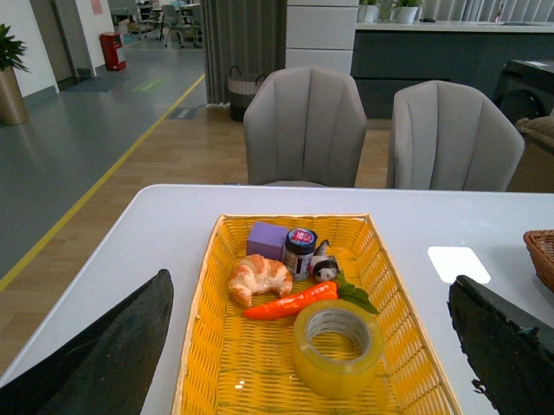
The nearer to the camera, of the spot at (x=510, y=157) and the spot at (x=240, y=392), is the spot at (x=240, y=392).
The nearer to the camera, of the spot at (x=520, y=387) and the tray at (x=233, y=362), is the spot at (x=520, y=387).
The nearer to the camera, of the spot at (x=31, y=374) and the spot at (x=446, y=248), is the spot at (x=31, y=374).
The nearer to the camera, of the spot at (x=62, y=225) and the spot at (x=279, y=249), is the spot at (x=279, y=249).
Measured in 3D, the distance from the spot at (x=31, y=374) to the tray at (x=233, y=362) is 40.1 centimeters.
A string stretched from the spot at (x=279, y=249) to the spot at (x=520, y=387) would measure 47.0 centimeters.
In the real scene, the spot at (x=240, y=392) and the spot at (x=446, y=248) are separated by 47.1 centimeters, point to point.
